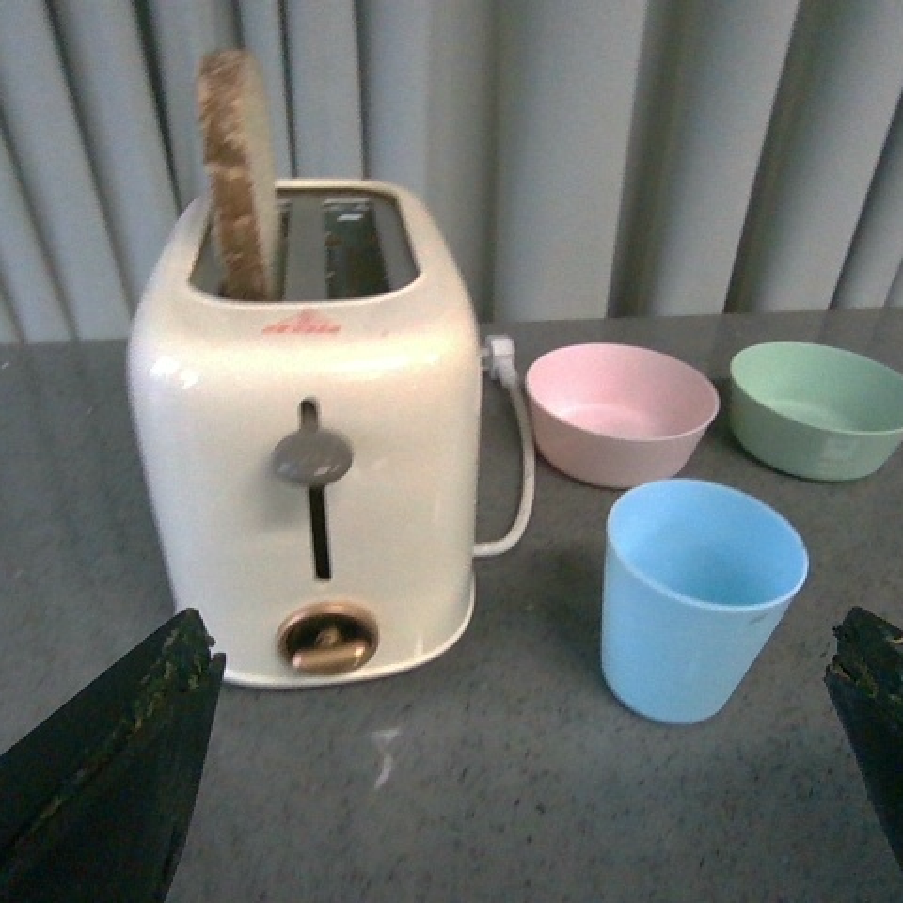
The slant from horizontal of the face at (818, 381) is 70°.
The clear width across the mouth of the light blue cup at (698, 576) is 71mm.
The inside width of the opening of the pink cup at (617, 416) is 111mm.
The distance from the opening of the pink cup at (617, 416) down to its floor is 39mm.
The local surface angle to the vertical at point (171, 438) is 5°.
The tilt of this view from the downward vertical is 55°.
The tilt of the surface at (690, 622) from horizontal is 82°.
